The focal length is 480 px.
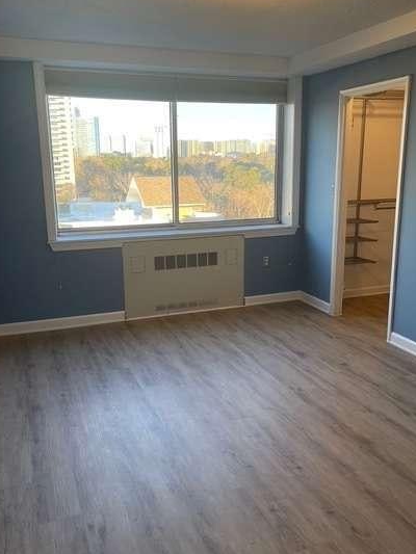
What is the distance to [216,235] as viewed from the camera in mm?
4908

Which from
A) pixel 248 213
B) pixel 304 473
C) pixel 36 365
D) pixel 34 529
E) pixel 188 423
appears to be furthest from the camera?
pixel 248 213

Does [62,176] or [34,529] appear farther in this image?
[62,176]

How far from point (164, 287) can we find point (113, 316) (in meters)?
0.58

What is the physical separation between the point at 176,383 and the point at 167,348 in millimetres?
650

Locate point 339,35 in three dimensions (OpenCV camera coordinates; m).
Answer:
(1.03, -1.89, 3.73)

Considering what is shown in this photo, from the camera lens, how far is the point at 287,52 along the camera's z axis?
4339mm

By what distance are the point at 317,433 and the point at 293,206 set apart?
9.62 feet

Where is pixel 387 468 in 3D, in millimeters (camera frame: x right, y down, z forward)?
(901, 962, 2420)

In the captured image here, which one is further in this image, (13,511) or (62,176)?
(62,176)

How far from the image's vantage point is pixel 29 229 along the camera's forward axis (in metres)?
4.22

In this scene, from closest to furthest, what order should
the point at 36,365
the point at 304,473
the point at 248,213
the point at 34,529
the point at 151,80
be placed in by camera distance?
the point at 34,529, the point at 304,473, the point at 36,365, the point at 151,80, the point at 248,213

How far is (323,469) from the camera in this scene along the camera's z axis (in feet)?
7.92

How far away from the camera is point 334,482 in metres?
2.31

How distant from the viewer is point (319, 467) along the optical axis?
2432mm

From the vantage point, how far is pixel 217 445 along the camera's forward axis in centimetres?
263

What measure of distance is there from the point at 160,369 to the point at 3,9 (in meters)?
2.64

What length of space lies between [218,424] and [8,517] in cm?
121

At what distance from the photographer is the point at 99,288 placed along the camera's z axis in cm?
456

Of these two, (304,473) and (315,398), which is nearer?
(304,473)

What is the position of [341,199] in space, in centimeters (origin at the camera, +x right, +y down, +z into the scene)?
(127, -74, 456)

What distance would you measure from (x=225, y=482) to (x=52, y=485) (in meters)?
0.83

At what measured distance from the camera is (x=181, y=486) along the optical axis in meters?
2.29
